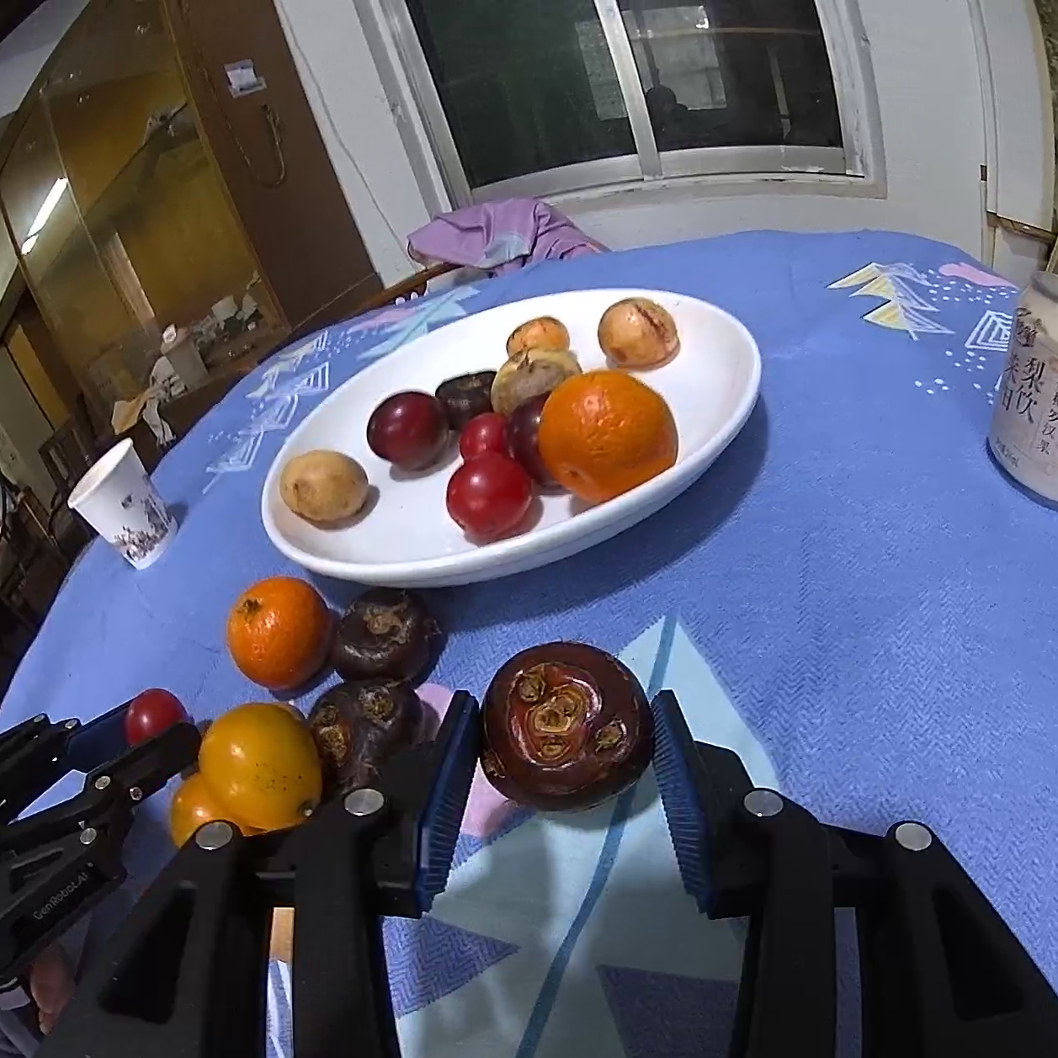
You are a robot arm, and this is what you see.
- Which would the camera see as farther away: the dark round fruit at pixel (570, 731) or the orange at pixel (607, 431)?
1: the orange
2: the dark round fruit
- 1
- If you measured straight from the dark round fruit at pixel (570, 731) to the yellowish fruit at pixel (257, 757) with a ruler, what would you get?
1: 4.1 centimetres
2: 8.4 centimetres
- 2
- Quick one: is the orange at pixel (607, 431) under 3 centimetres wide?
1: Yes
2: No
- 2
